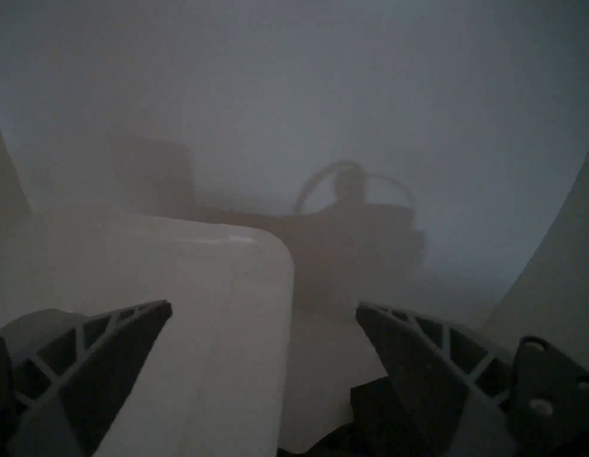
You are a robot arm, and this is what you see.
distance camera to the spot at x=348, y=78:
29 centimetres
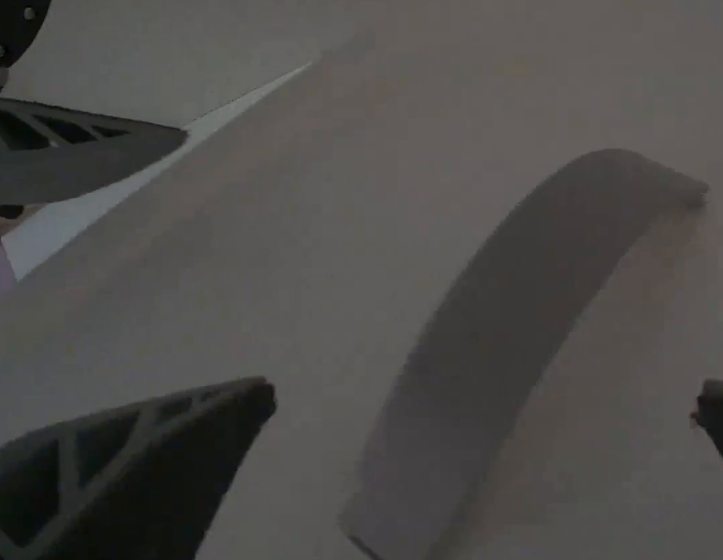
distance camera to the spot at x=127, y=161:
15 centimetres
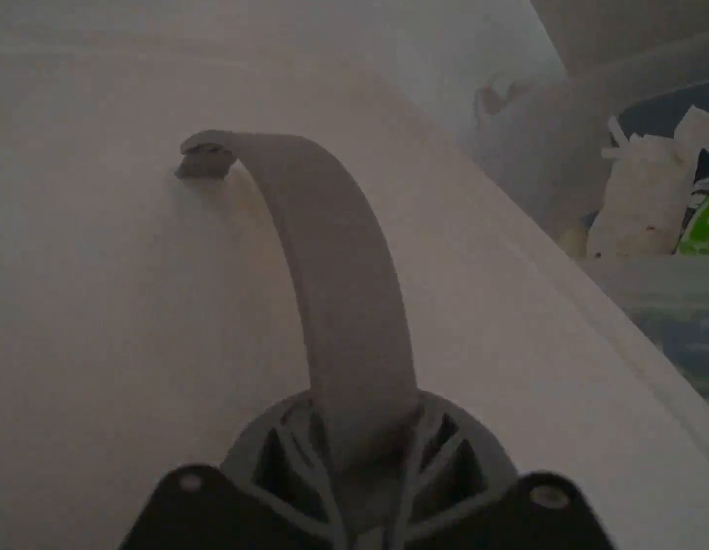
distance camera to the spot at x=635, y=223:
39 centimetres
